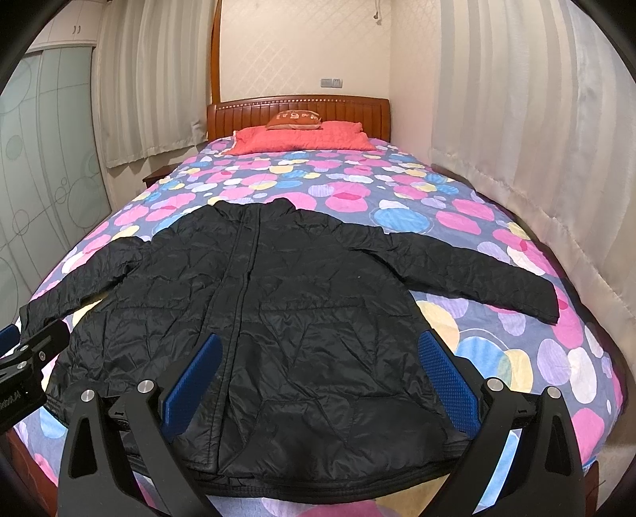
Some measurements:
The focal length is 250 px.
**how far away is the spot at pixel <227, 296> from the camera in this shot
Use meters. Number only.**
0.312

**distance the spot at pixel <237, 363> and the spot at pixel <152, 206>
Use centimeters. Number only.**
73.9

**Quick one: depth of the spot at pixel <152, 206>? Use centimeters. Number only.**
67.4

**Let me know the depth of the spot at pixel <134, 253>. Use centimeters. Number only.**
36.9

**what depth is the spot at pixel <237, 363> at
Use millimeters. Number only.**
233

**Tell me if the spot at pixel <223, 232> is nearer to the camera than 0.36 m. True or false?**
False

